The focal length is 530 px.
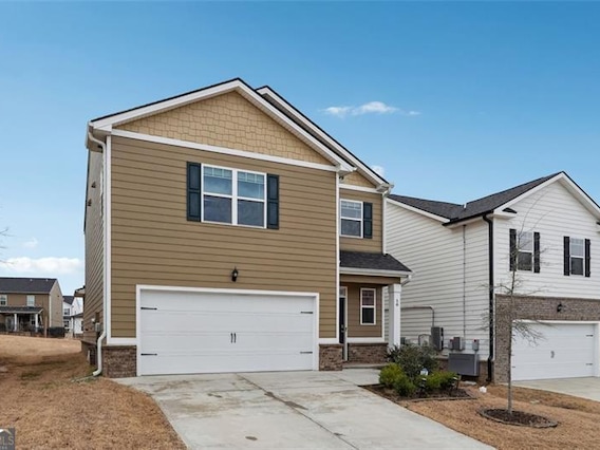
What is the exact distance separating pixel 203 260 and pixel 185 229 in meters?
0.85

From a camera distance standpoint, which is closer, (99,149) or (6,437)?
(6,437)

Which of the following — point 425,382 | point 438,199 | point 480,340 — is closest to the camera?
point 425,382

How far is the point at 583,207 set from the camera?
61.7ft

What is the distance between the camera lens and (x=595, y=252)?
19.0m

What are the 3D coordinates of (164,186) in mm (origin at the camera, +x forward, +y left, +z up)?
(12302, 3169, 901)

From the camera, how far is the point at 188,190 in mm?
12580

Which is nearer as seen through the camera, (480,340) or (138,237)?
(138,237)

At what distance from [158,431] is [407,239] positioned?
48.0 feet

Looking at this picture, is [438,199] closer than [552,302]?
No

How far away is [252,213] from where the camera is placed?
13.4 meters

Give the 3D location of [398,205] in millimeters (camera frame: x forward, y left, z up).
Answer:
(20927, -3874, 769)

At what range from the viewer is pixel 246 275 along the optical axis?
13.1 m

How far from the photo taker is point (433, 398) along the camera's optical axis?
35.5ft

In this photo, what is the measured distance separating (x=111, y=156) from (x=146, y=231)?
1.85 m

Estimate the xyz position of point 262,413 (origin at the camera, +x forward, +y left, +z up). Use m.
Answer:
(8.88, 0.63, -3.16)

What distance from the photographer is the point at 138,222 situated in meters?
12.0

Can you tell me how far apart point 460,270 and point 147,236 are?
35.0 ft

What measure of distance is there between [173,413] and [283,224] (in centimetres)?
627

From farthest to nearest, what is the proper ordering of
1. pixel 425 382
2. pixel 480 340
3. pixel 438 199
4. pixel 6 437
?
pixel 438 199
pixel 480 340
pixel 425 382
pixel 6 437

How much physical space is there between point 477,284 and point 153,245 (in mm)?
10403

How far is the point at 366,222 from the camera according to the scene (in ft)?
57.3

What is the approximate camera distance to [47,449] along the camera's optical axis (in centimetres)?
626
